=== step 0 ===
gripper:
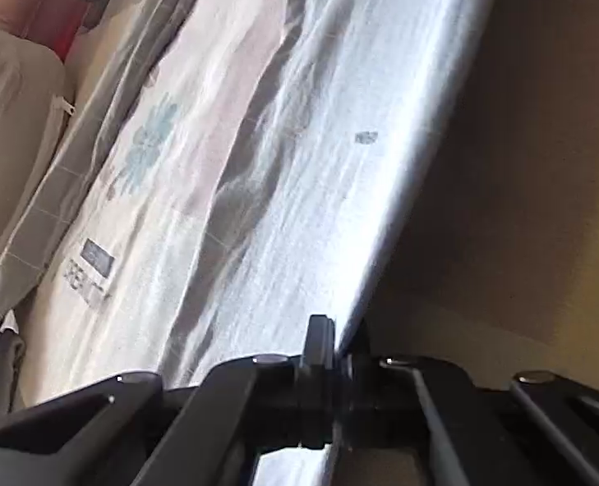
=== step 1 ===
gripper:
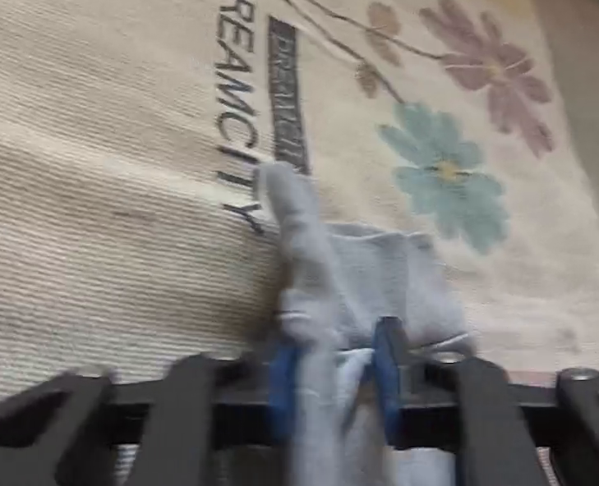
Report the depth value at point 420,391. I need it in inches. Approx. 4.0 inches.
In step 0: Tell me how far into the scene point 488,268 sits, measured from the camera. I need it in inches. Approx. 6.2 inches.
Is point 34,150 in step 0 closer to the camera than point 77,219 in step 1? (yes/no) No.
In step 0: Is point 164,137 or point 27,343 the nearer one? Point 164,137.
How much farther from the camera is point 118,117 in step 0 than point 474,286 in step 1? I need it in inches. 9.3 inches.
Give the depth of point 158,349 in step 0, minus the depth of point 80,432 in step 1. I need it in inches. 7.6 inches.
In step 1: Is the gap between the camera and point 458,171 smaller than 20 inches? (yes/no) Yes.
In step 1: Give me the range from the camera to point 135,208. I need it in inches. Approx. 5.7 inches.
